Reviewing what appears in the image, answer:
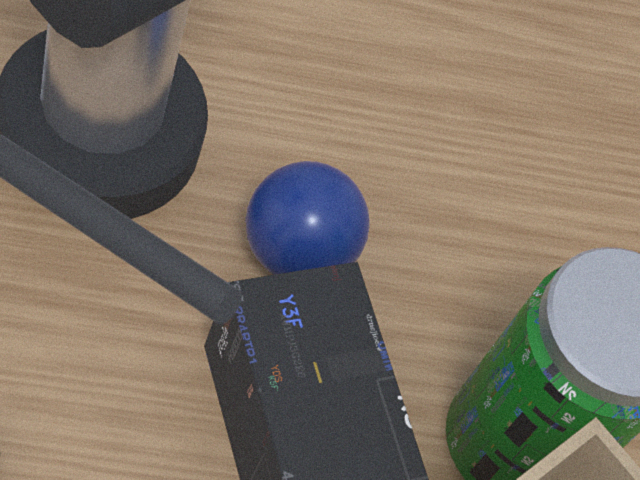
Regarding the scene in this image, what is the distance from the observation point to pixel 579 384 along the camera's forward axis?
2.147 feet

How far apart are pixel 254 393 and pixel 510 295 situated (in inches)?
7.96

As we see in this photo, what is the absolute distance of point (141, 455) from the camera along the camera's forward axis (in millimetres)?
746

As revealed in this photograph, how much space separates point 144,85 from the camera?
739 mm

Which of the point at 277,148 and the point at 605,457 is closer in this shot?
the point at 605,457

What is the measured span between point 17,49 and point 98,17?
7.05 inches

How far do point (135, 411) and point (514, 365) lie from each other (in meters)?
0.199

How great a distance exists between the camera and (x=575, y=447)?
0.609 meters

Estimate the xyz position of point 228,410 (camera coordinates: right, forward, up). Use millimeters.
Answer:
(-47, 752, -87)

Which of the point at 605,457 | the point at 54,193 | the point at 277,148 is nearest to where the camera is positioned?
the point at 54,193

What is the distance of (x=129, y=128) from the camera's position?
0.770m

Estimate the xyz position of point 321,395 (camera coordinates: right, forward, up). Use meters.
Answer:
(0.001, 0.699, -0.074)

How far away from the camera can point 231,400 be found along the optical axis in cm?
74.3

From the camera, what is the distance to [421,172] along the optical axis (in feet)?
2.848

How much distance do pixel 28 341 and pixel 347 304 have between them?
0.555ft

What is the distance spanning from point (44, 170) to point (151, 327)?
400 mm

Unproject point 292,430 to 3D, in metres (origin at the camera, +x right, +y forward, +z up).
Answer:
(-0.013, 0.687, -0.089)

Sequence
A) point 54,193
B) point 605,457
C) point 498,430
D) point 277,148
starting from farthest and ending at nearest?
point 277,148 → point 498,430 → point 605,457 → point 54,193

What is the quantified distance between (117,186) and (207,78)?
0.119m

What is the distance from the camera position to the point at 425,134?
0.882 meters

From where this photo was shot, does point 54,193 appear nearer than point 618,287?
Yes

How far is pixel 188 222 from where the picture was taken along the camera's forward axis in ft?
2.681
